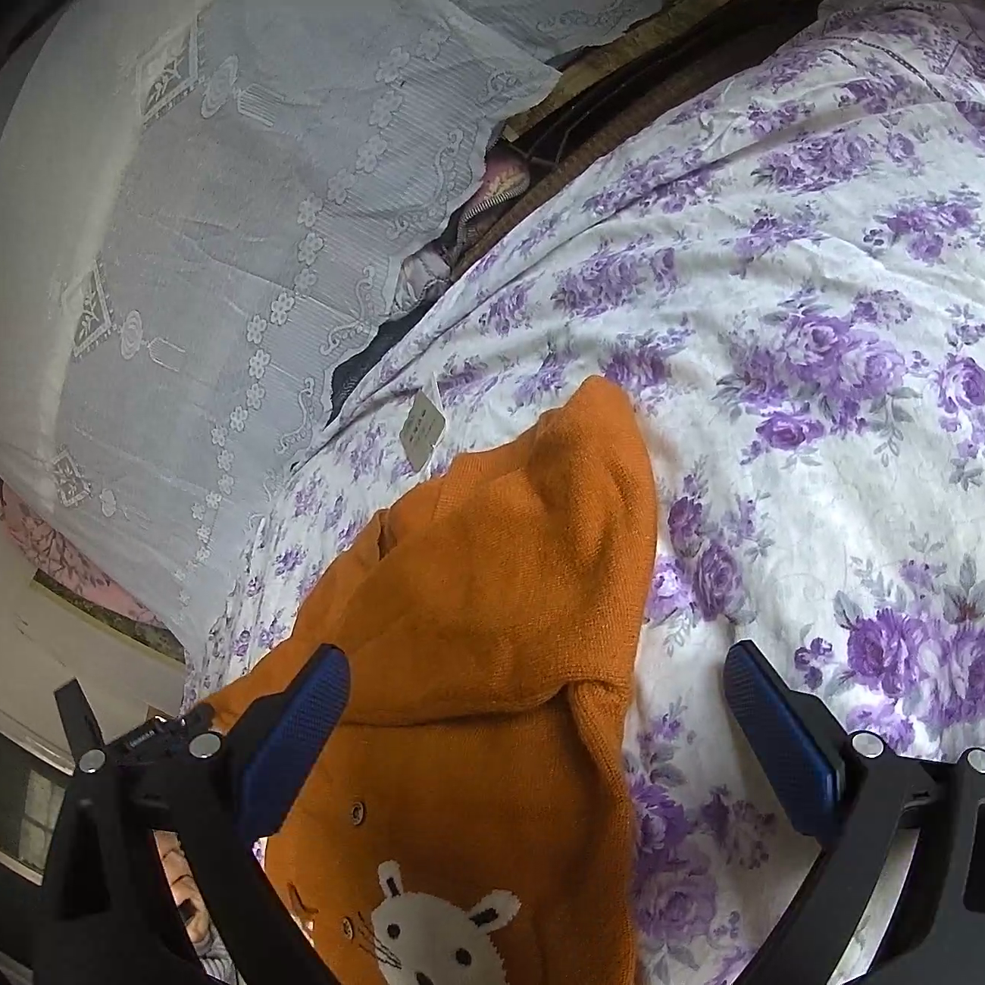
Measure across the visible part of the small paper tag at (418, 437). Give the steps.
True size ≈ 5.2 cm
Edges: (409, 461), (433, 403)
Apparent size = √((433 - 409)² + (461 - 403)²) = 63 px
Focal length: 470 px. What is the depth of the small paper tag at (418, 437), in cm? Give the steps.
Distance from the camera = focal length · true size / apparent size = 470 · 5.2 / 63 = 38.8 cm
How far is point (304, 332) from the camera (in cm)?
62.5
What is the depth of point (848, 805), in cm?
5.2
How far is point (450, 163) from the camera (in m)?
0.442
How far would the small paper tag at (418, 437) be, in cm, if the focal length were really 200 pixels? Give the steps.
Distance from the camera = focal length · true size / apparent size = 200 · 5.2 / 63 = 16.5 cm
